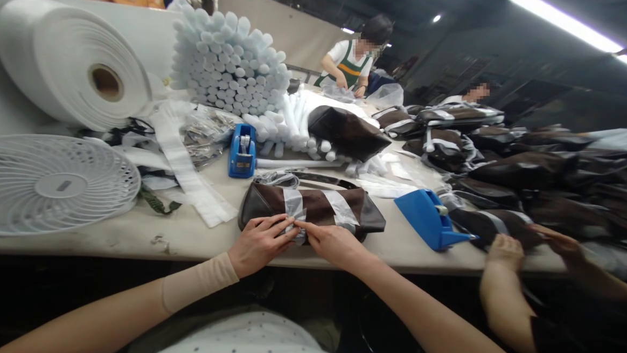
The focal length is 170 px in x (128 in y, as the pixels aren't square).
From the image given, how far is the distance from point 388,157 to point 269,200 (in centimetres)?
71.4

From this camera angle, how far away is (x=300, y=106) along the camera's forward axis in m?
0.676

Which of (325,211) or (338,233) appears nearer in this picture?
(338,233)

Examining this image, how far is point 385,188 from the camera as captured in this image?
66.4cm

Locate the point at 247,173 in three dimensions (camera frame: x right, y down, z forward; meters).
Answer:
(-0.184, -0.011, 0.455)

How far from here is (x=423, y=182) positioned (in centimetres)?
81.5

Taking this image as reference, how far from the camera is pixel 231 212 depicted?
1.219 ft

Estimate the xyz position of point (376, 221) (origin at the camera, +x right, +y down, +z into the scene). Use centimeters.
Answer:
(14.2, 13.6, 41.7)

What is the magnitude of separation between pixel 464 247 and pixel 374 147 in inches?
18.84

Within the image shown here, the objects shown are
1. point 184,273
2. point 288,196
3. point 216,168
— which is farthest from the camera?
point 216,168

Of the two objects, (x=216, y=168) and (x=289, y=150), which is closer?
(x=216, y=168)

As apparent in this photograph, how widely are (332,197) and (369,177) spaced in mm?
309

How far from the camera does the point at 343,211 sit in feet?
1.335

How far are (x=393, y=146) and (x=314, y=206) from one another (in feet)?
2.664

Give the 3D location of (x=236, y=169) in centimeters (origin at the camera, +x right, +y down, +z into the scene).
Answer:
(-20.6, -2.4, 43.7)

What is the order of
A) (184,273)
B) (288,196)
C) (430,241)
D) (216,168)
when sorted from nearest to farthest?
(184,273)
(288,196)
(216,168)
(430,241)

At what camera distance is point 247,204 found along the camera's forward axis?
1.152 feet

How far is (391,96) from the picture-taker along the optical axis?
5.535ft

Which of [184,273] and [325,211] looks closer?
[184,273]

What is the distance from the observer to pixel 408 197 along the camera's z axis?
621 mm

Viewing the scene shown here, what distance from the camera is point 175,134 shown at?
38.6cm

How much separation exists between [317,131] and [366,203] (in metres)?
0.342

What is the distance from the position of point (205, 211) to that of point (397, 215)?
0.555 m
